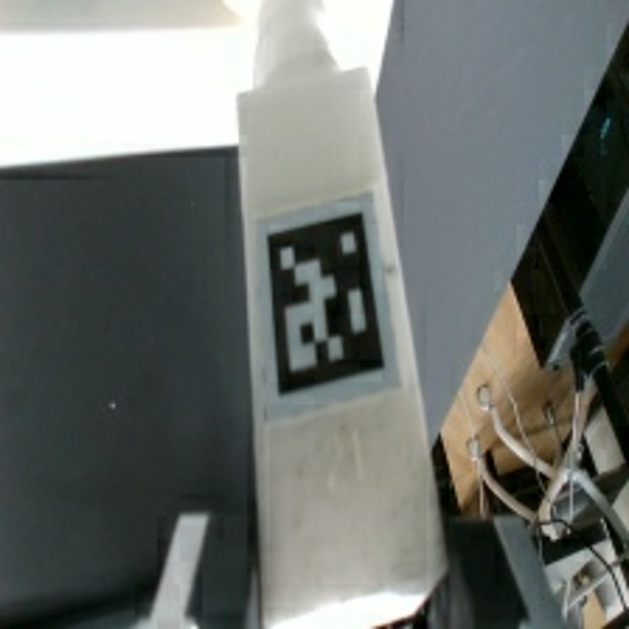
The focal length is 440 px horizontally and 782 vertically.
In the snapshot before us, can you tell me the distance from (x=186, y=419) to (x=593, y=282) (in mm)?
948

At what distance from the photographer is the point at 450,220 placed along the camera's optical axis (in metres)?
0.270

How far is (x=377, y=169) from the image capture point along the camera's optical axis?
97mm

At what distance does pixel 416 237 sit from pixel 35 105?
198mm

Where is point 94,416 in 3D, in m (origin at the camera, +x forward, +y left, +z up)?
(0.273, 0.138, -0.037)

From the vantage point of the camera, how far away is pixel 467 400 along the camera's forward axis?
217.3 cm

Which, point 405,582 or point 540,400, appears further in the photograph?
point 540,400

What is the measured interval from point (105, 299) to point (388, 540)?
7.58 inches

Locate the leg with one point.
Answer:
(324, 310)

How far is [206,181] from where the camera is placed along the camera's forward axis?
0.209 m

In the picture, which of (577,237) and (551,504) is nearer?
(577,237)

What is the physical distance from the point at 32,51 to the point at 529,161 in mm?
247

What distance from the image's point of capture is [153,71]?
5.56 inches

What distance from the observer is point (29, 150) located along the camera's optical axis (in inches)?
5.61

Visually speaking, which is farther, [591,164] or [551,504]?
[551,504]

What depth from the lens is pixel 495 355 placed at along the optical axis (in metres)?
2.075

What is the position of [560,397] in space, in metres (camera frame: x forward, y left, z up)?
(2.451, -1.327, -0.272)

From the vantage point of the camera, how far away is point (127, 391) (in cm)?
26.9
